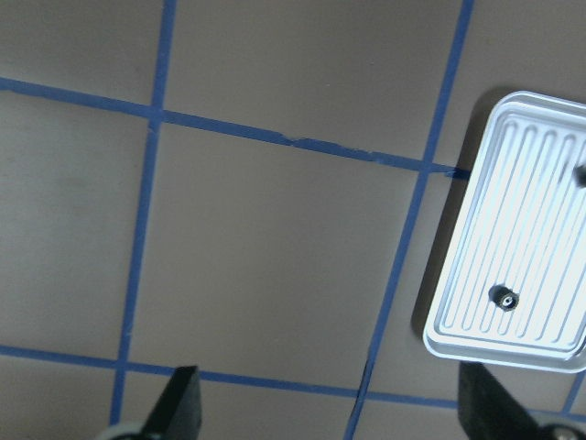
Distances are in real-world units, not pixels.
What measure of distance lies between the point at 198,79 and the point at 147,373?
28.2cm

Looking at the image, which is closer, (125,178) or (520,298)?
(125,178)

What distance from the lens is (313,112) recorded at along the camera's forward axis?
0.366 meters

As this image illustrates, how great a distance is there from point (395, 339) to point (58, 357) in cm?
32.8

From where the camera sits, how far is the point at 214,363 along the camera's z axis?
1.379ft

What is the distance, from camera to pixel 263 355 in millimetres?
422

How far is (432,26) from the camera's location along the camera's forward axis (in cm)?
35.6

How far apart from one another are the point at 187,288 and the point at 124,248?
0.066 meters

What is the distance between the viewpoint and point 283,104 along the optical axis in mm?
362

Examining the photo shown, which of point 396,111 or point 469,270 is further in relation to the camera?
point 469,270

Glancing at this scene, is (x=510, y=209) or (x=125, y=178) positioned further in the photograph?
(x=510, y=209)

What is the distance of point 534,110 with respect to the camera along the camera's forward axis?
380 millimetres

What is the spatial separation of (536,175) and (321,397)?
0.992ft

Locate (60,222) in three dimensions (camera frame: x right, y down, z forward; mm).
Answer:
(-205, 2, 372)

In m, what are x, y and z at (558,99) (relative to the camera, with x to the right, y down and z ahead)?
(0.229, -0.104, 0.367)

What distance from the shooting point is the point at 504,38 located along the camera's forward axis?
36.4cm

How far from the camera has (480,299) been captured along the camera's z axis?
42.5cm

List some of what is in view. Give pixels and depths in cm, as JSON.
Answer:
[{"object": "ribbed silver tray", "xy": [532, 221], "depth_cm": 40.9}, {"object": "small dark round bearing gear", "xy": [503, 295], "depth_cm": 41.6}]
